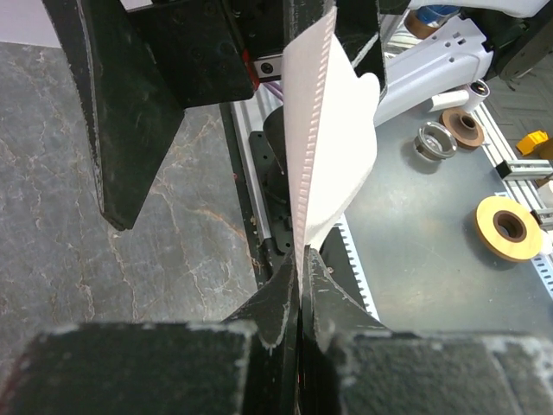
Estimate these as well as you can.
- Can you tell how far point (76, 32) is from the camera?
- Maybe 13.8cm.
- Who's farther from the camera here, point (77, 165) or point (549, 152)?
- Probably point (549, 152).
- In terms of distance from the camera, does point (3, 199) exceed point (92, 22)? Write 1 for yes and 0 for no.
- 1
